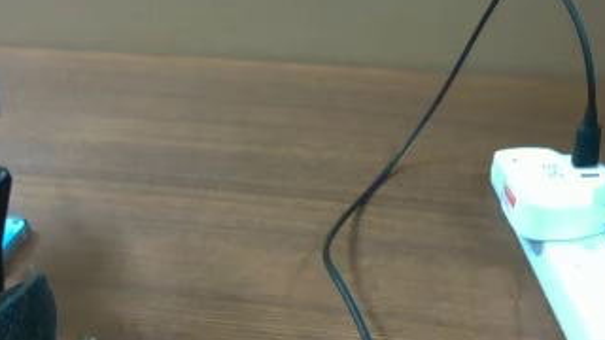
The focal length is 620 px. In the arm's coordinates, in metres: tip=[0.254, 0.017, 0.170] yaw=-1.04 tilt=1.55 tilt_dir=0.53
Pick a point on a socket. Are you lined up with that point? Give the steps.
Socket: pixel (583, 252)
Spot straight below the gripper: below the picture
Offset right in the picture ~ 0.136 m
Offset up in the picture ~ 0.203 m
Picture right, in the arm's axes = (cos(yaw), sin(yaw)) = (cos(-1.04), sin(-1.04)) = (0.506, -0.862)
Picture up, in the arm's axes = (-sin(yaw), cos(yaw)) = (0.862, 0.506)
Move = offset right * picture right + offset up * picture up = 0.136 * (0.506, -0.862) + 0.203 * (0.862, 0.506) = (0.244, -0.015) m
Target = tip + move = (0.254, 0.017) + (0.244, -0.015) = (0.498, 0.002) m
Distance to move = sqrt(0.244**2 + (-0.015)**2) = 0.244 m
Lined up (within 0.02 m)? 0.244 >= 0.02, so no
